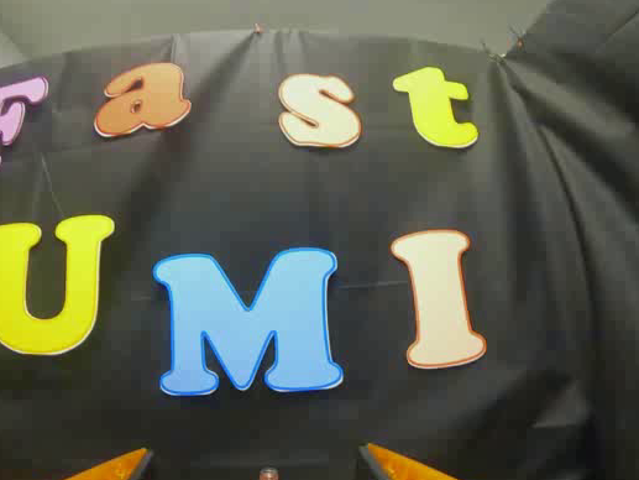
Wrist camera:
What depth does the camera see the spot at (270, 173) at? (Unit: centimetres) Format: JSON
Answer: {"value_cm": 82.2}
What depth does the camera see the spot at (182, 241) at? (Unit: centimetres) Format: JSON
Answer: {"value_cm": 75.7}
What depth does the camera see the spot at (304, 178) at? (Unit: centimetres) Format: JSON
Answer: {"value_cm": 82.7}
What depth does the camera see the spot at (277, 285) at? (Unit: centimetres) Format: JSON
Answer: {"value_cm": 75.0}
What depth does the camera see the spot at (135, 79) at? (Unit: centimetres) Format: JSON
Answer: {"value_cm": 85.6}
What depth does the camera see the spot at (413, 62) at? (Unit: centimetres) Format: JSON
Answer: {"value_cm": 98.5}
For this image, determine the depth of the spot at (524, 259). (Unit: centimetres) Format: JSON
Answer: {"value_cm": 80.5}
